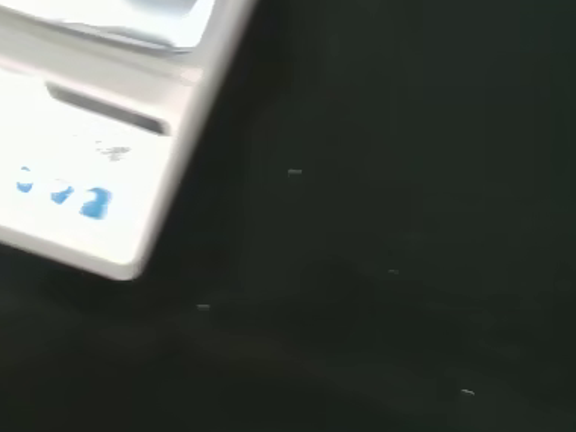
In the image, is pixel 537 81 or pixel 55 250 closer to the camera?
pixel 55 250

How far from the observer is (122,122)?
410 millimetres

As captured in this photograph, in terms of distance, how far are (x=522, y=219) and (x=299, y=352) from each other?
0.142 m

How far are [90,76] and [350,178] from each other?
146 millimetres

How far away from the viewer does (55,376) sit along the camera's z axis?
404mm

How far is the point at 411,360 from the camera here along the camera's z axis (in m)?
0.439

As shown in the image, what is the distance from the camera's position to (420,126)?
1.646 ft

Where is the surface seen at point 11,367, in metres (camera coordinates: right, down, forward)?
(-0.120, 0.066, 0.402)

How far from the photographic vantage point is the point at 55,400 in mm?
400

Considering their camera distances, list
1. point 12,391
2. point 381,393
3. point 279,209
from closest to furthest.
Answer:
1. point 12,391
2. point 381,393
3. point 279,209

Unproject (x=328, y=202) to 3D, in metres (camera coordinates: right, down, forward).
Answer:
(0.020, -0.007, 0.470)

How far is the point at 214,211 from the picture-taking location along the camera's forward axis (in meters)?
0.456

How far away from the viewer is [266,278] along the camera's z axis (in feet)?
1.459

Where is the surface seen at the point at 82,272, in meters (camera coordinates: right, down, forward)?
(-0.095, 0.026, 0.428)

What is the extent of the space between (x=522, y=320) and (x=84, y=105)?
23.2 cm

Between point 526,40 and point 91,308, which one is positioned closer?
point 91,308

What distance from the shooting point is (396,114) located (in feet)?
1.648

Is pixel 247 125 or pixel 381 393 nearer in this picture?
pixel 381 393

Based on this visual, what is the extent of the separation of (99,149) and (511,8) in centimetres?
27.6

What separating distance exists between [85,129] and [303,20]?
16.6 cm

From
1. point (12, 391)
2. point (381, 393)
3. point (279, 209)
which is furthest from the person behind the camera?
point (279, 209)

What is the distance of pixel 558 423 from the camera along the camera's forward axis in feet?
1.439

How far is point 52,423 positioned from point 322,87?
0.738 ft
